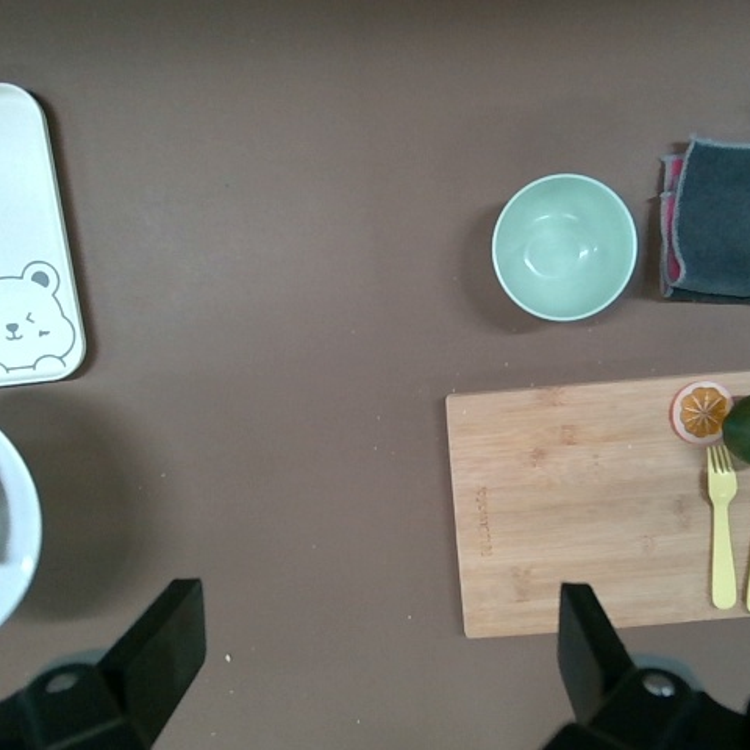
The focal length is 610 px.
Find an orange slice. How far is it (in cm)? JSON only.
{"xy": [699, 410], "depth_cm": 54.7}
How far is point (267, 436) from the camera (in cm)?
57.6
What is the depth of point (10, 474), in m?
0.50
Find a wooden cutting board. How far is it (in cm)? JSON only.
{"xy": [577, 485], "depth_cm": 56.2}
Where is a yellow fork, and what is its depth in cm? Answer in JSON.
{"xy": [721, 461], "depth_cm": 55.1}
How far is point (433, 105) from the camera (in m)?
0.54
